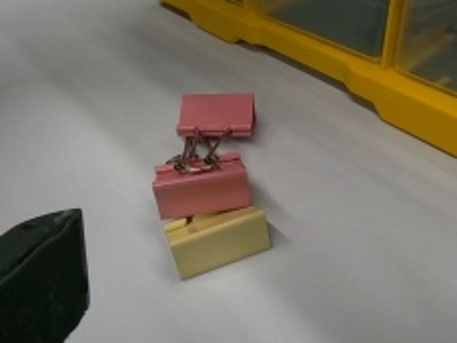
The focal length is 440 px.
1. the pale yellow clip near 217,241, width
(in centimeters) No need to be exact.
Something like 2 cm.
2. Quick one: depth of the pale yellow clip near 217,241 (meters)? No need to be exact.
0.18 m.
